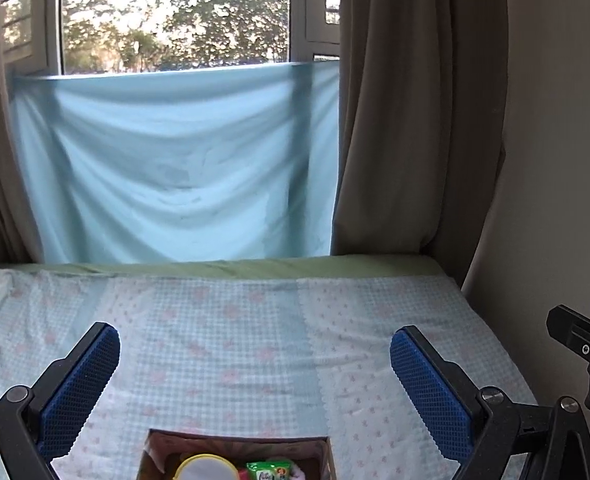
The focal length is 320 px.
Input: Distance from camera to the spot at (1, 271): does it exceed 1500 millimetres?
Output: No
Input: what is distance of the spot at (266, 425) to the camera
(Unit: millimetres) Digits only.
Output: 595
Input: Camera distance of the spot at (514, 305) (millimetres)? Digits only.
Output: 899
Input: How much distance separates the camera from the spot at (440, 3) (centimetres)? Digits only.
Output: 69.7
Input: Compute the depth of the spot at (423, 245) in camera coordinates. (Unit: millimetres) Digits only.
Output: 1148
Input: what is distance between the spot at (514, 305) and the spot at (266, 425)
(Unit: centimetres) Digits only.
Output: 87.6
